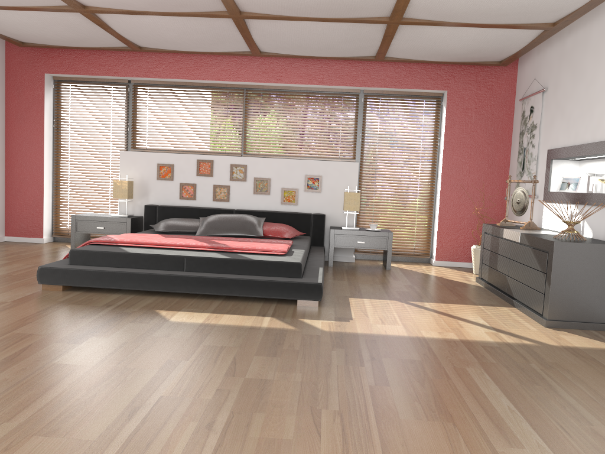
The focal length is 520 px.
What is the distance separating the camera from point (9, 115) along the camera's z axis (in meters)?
6.50

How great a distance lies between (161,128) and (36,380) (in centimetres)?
476

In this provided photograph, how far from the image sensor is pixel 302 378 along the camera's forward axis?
2.48m

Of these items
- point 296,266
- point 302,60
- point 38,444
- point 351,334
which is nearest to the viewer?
point 38,444

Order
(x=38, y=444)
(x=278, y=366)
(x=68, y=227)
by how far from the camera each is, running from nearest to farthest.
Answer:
(x=38, y=444)
(x=278, y=366)
(x=68, y=227)

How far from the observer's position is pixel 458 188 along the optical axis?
20.7ft

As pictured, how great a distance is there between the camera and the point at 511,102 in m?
6.20

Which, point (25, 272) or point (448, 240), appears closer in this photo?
point (25, 272)

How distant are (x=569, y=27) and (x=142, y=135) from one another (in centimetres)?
492

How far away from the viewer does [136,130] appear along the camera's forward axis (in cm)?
662

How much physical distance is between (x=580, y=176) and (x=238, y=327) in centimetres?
368

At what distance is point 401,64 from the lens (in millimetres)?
6222

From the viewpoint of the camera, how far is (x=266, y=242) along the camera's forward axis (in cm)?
503

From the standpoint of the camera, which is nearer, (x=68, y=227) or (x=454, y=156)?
(x=454, y=156)

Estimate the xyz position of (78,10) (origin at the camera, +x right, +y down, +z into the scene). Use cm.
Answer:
(-202, -194, 471)

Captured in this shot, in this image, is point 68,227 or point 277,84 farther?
point 68,227

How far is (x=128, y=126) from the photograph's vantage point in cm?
665

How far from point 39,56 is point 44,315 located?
4.36 metres

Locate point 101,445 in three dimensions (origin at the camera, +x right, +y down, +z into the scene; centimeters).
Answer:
(-68, 74, 178)

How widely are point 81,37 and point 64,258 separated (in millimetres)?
2513

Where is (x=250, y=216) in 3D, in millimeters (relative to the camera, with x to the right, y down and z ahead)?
(-572, -119, 5728)

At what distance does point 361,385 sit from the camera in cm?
243

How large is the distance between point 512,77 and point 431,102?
0.96 m
